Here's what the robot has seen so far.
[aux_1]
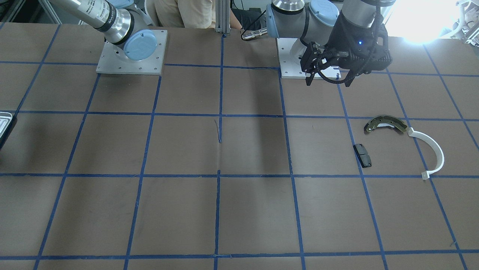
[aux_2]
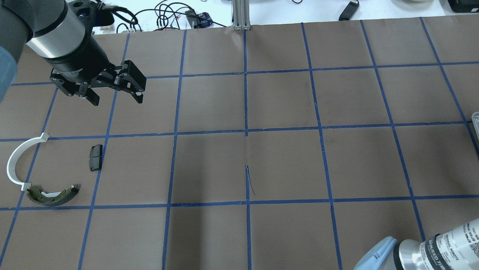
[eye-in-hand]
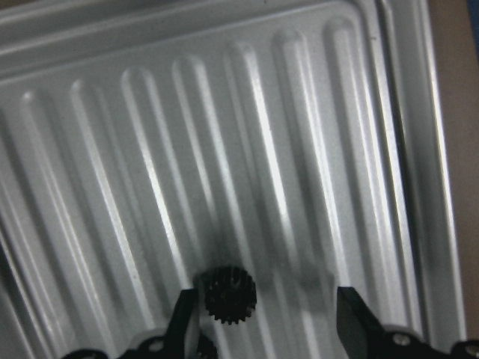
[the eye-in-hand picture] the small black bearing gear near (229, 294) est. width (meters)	0.02
